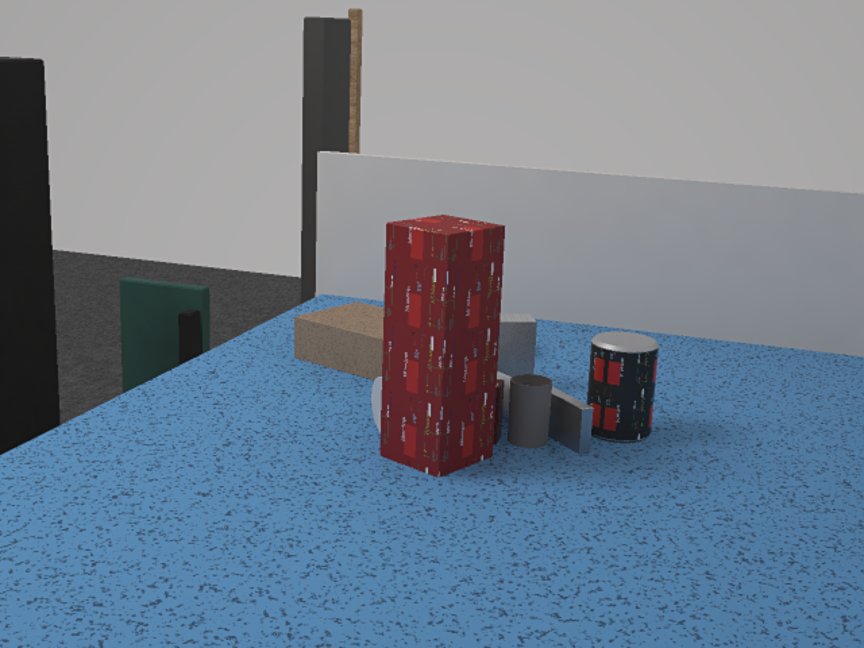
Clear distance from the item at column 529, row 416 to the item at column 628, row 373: 2.0 in
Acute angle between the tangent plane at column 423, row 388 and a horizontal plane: 90 degrees
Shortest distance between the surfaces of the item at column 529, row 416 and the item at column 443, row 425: 1.7 in
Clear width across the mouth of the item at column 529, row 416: 1.7 in
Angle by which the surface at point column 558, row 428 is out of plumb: 0 degrees
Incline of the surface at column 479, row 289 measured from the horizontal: 90 degrees
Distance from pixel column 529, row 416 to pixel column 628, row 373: 4.6 in
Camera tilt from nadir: 75 degrees
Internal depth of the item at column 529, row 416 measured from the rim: 2.5 in
